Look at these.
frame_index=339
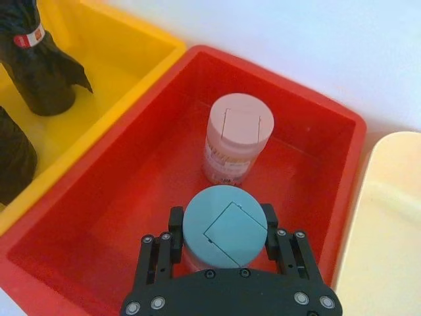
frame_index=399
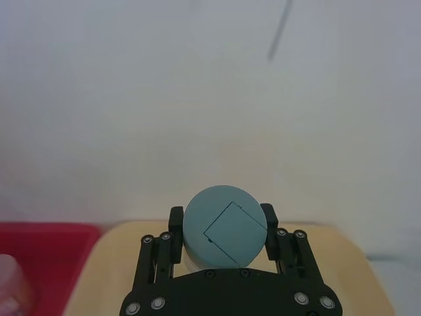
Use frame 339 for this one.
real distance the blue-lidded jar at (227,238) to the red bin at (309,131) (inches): 7
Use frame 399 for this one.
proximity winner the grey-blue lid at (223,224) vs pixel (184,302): pixel (184,302)
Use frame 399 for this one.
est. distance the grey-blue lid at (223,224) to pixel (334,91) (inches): 8
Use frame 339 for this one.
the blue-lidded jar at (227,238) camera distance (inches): 5
